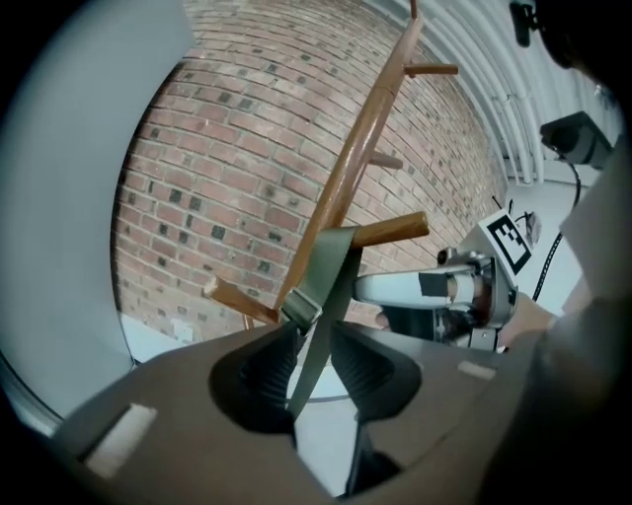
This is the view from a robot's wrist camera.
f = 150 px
I need to know: is the peg near (395, 230) over 0.05 metres from the camera? Return a boolean.
true
which one is more distant the point at (415, 231) or the point at (446, 199)
the point at (446, 199)
Based on this photo, what's the distance between the point at (309, 114) and the peg near (395, 230)?
0.514 metres
What's the depth to the point at (309, 114)?
0.376 metres
Depth of the point at (280, 221) from the viewer?
0.458 metres
how far away is the point at (186, 178) from the camera in this shot
0.344 metres
Depth to the point at (269, 155), please.
0.391 metres
